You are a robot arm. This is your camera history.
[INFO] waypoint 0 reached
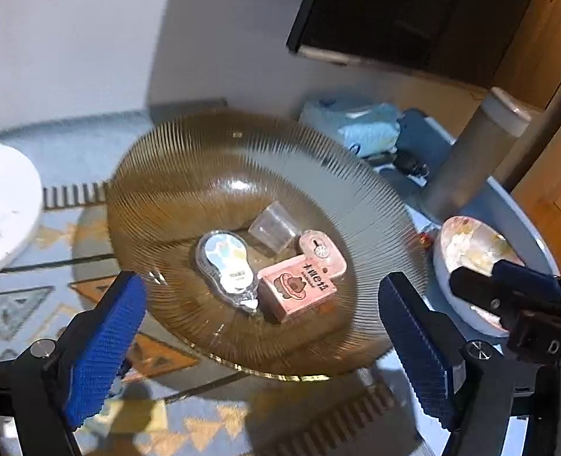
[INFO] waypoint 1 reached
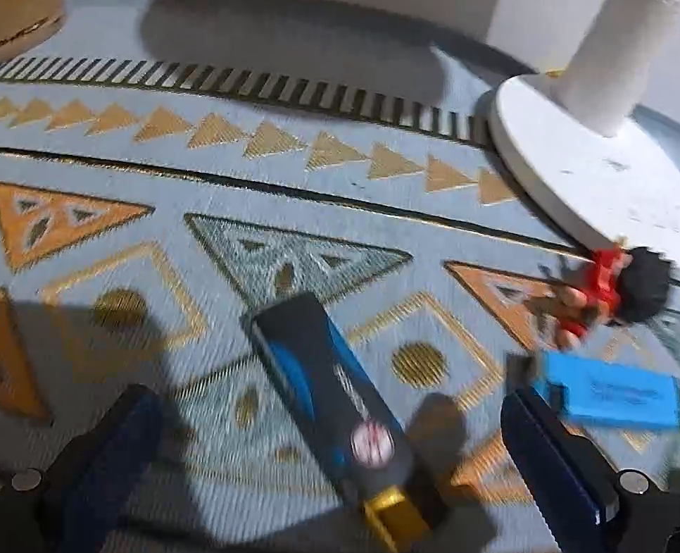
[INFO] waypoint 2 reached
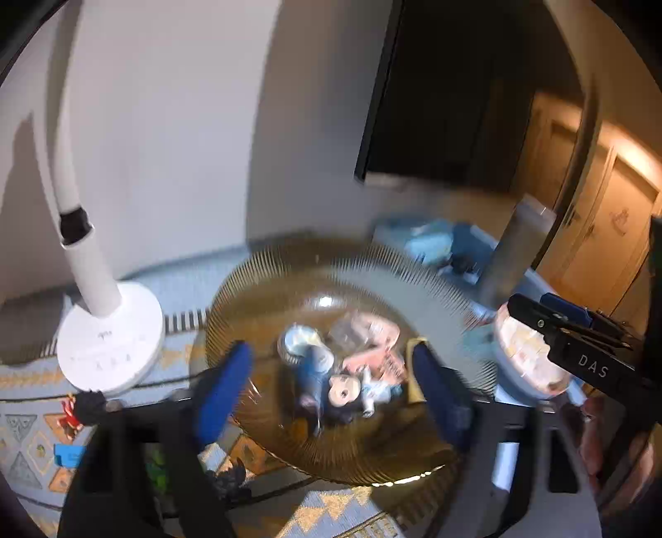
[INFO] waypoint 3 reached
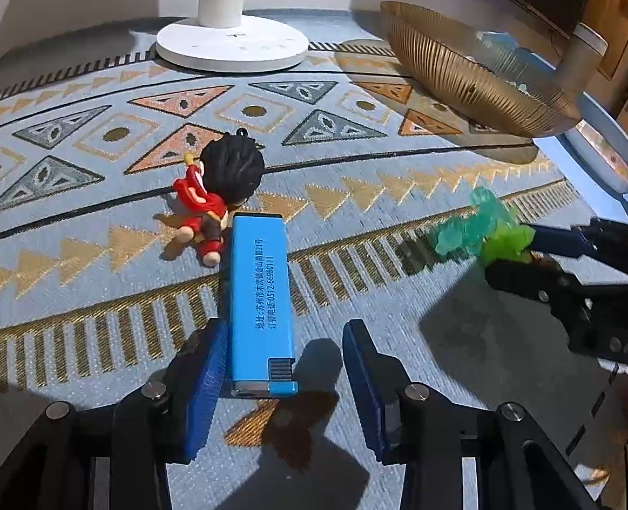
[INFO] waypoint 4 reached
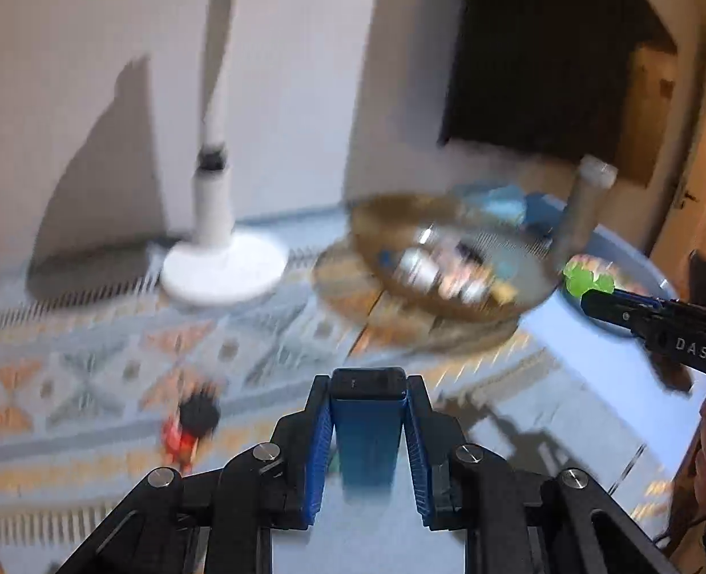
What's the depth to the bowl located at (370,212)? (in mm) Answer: About 460 millimeters.
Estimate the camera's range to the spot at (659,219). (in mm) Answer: About 1305 millimeters.
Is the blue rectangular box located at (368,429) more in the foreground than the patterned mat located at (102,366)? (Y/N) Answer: Y.
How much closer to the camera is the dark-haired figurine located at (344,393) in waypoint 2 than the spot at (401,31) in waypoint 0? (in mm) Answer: 126 millimeters.
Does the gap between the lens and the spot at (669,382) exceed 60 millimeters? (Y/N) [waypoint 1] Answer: Y.
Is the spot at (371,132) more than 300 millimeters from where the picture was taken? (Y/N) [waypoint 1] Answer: N.
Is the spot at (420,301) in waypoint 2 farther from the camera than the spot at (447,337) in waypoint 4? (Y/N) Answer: N.
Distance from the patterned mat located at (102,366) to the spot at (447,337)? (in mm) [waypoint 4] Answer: About 358 millimeters.
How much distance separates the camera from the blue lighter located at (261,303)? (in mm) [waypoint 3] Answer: About 123 millimeters.
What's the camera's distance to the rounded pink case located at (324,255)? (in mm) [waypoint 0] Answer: About 344 millimeters.
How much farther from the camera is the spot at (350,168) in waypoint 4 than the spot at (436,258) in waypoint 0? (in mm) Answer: 131 millimeters.
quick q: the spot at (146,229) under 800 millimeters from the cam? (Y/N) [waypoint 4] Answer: Y.
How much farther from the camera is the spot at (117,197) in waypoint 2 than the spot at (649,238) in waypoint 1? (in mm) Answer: 34 millimeters.
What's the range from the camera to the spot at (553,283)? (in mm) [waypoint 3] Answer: About 131 millimeters.
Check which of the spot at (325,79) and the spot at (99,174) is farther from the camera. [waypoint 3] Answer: The spot at (325,79).
